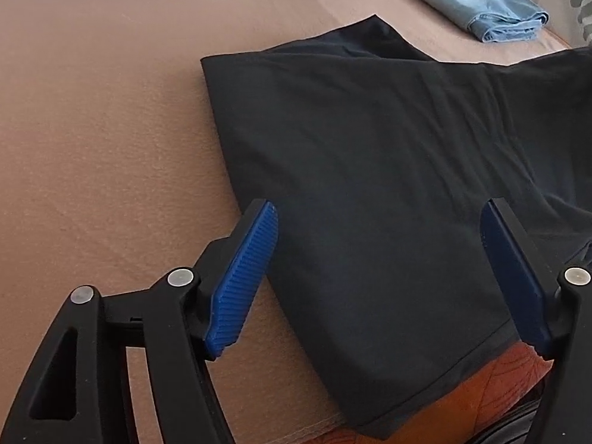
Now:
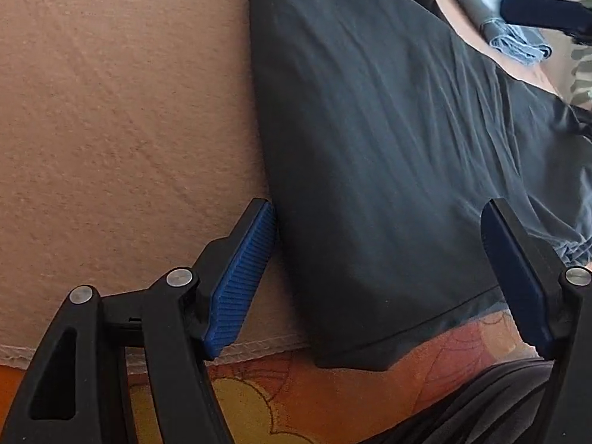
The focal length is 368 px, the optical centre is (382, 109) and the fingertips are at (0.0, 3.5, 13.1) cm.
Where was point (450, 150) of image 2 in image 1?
[440, 198]
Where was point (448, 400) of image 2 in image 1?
[501, 418]
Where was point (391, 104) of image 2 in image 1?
[362, 186]
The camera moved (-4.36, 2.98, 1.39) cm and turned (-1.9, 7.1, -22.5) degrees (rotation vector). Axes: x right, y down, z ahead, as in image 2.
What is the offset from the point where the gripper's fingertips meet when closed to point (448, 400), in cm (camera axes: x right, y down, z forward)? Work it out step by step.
Match in image 1: (501, 418)
Lens distortion: too large to triangulate
Estimated depth ≈ 11.4 cm
Right of the camera ≈ 2.7 cm
Down from the camera ≈ 11.9 cm
Offset = (right, down, depth) - fingertips = (2.7, 11.9, 11.4) - (0.0, 3.5, 13.1) = (2.7, 8.4, -1.7) cm
Is that point where the fingertips would close? no
